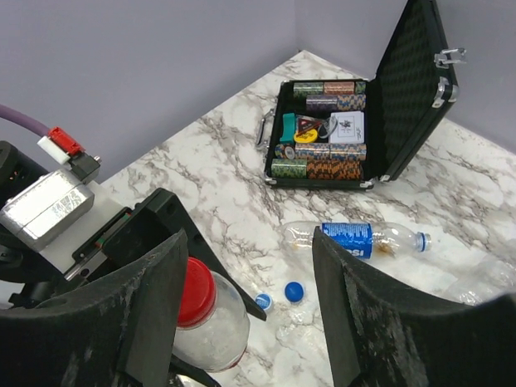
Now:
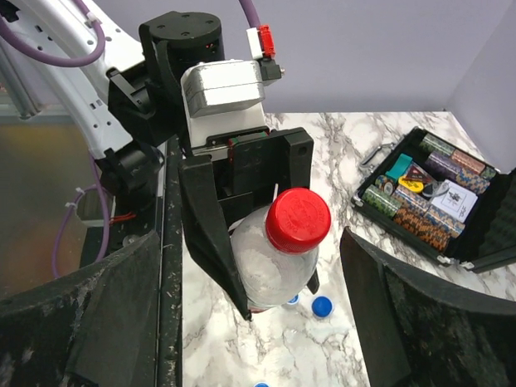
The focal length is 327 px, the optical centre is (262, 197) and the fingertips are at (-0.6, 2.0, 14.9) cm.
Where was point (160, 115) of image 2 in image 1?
[29, 254]
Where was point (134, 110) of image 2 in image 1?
[4, 264]
